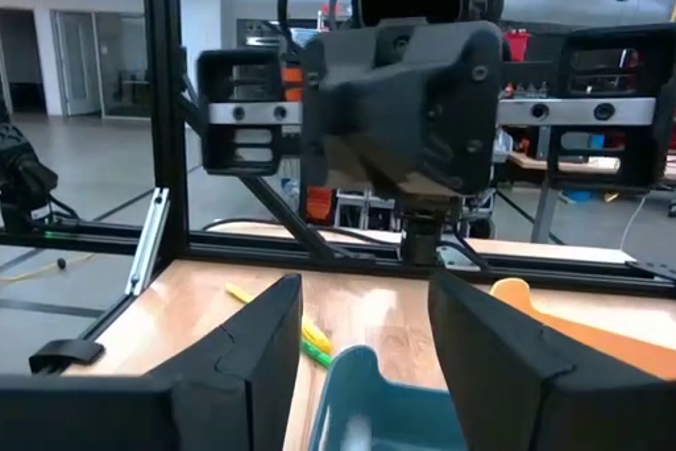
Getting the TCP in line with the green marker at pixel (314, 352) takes 18 millimetres to the left and 224 millimetres down.
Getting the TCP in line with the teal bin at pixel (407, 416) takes 54 millimetres to the right and 196 millimetres down.
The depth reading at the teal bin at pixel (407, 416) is 317 millimetres.
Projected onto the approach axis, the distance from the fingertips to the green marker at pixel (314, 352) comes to 257 millimetres.
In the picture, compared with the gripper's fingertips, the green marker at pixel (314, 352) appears lower.
